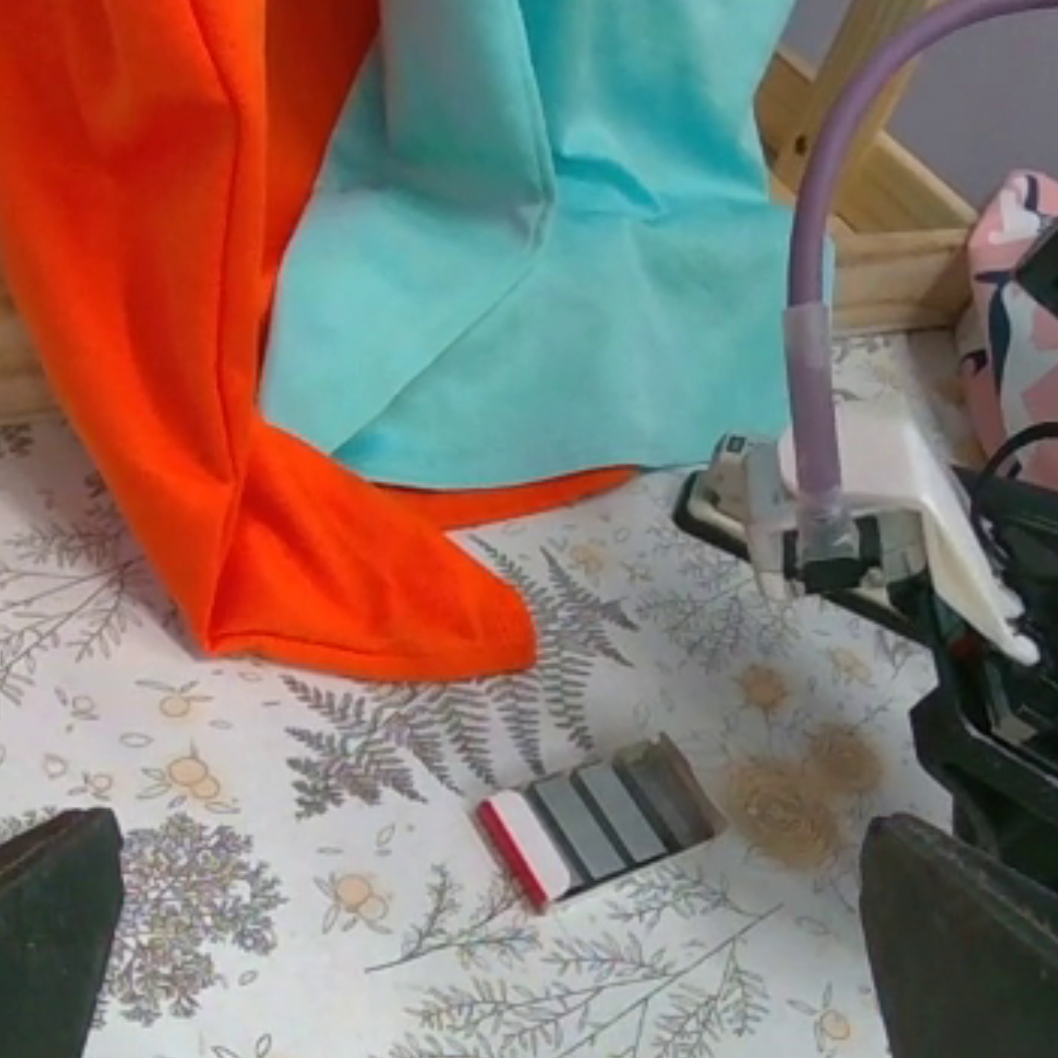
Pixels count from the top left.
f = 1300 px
The small red-edged card has a width of 3.9 cm.
The small red-edged card is at a depth of 40.4 cm.
